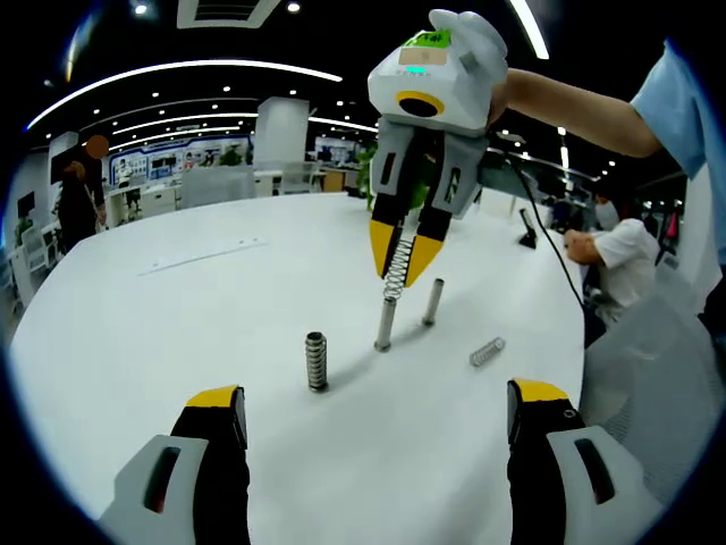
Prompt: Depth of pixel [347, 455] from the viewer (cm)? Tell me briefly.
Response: The camera is 13.3 centimetres from pixel [347, 455].

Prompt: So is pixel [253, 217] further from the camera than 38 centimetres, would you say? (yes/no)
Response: yes

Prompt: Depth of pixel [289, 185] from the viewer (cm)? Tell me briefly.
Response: 276.6 centimetres, roughly.

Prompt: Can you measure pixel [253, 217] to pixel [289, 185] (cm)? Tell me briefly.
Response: Looks like 242.4 centimetres.

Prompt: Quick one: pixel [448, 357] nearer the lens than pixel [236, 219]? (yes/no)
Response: yes

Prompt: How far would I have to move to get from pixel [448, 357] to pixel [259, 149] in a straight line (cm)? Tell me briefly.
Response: The distance is about 550.9 centimetres.

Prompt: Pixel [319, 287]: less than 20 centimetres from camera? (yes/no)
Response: no

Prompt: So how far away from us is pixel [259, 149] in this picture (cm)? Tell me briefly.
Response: Approximately 424.6 centimetres.

